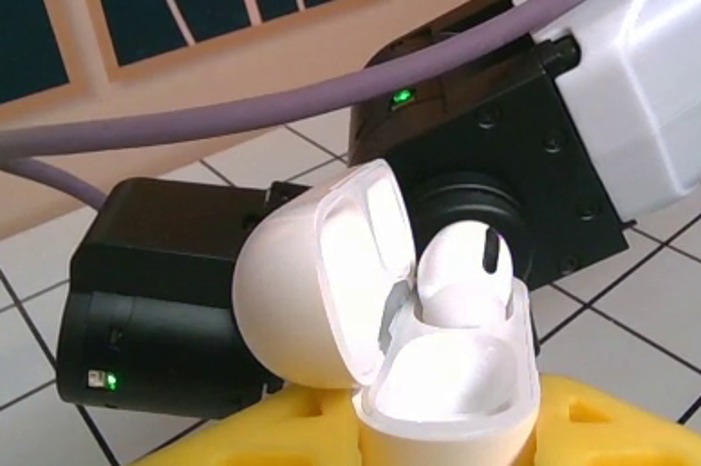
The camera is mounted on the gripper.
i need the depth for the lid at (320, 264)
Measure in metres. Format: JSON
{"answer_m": 0.074}
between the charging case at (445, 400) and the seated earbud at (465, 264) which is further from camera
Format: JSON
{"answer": "seated earbud"}
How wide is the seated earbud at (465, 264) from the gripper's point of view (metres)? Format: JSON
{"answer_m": 0.015}
